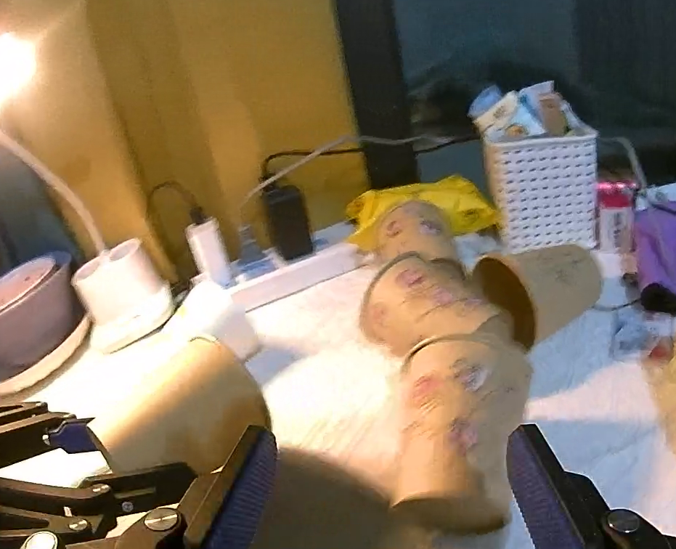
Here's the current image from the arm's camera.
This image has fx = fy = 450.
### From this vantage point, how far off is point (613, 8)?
54.3cm

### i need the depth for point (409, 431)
19.7cm

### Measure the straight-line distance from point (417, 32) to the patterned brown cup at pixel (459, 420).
47.5cm

